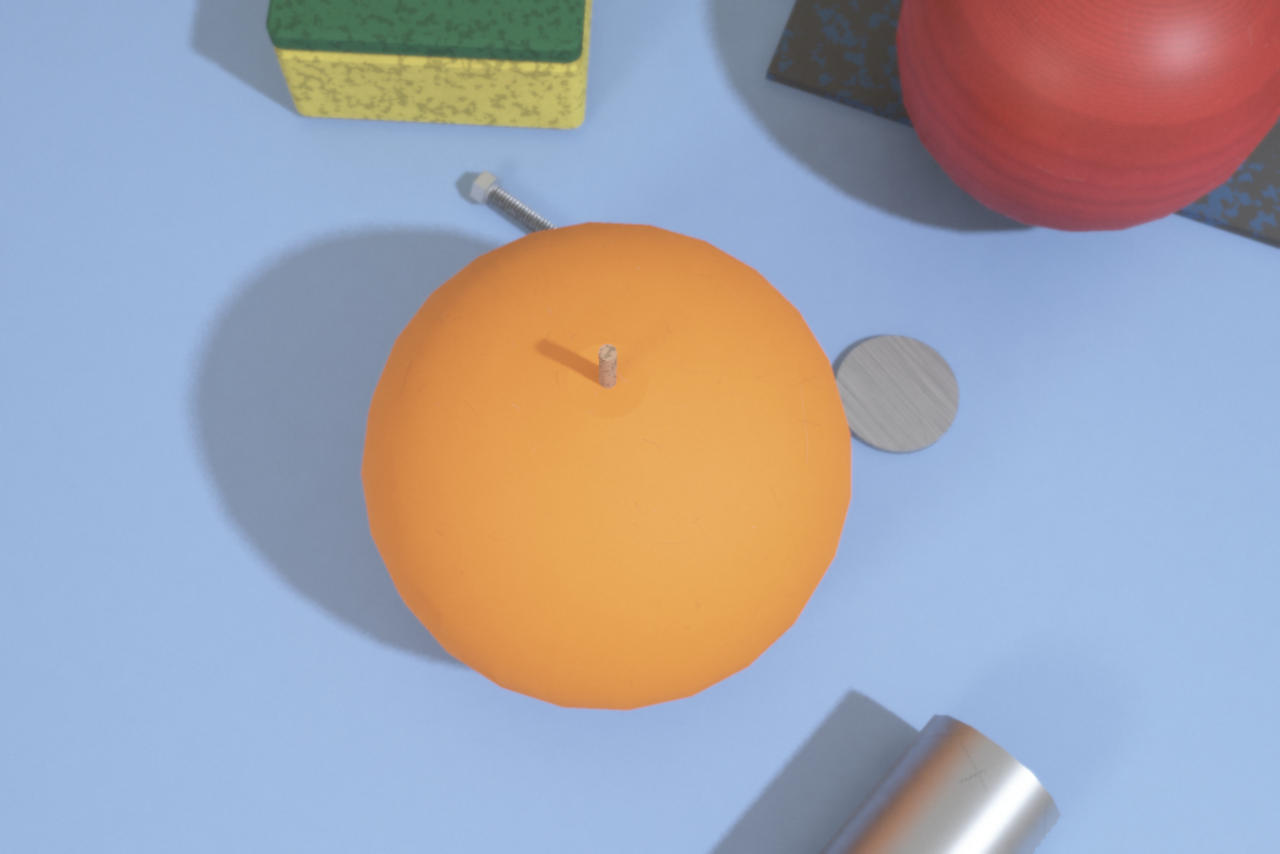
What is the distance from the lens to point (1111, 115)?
0.239 meters

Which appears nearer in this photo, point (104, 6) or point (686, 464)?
point (686, 464)

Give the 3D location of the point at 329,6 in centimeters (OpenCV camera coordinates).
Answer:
(-6.1, -8.2, 27.4)

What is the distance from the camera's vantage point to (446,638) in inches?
8.57

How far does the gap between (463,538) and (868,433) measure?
10.3cm

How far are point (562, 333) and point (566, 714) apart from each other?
86mm

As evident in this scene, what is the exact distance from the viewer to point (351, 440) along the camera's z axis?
0.276 meters

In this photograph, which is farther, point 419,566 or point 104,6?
point 104,6

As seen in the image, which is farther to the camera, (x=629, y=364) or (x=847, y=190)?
(x=847, y=190)

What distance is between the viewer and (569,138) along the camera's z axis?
30.0cm

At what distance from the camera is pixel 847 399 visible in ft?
0.914

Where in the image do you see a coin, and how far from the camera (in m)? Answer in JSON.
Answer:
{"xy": [897, 394], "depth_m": 0.279}

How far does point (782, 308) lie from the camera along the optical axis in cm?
22.0

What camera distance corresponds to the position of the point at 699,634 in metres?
0.207

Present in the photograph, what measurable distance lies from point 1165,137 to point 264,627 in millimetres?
184

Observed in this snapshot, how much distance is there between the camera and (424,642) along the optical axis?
0.262 metres

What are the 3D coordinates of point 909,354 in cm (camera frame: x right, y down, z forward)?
(5.4, -1.5, 28.2)

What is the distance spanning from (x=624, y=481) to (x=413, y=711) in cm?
8.5
